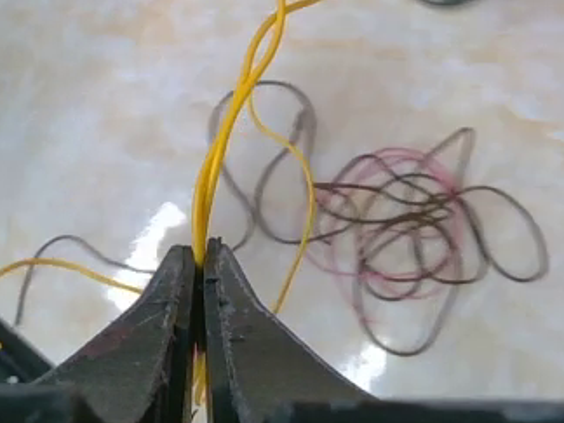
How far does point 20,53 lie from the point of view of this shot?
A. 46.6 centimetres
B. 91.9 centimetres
A.
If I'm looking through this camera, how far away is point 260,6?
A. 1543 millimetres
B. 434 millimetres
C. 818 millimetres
B.
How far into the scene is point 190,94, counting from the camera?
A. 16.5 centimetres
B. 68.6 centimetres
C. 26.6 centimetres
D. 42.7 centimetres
D.
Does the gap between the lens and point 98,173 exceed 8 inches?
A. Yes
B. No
A.
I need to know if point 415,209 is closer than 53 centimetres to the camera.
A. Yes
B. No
A.
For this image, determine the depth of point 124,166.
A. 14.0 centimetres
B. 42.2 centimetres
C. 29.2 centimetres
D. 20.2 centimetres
B.
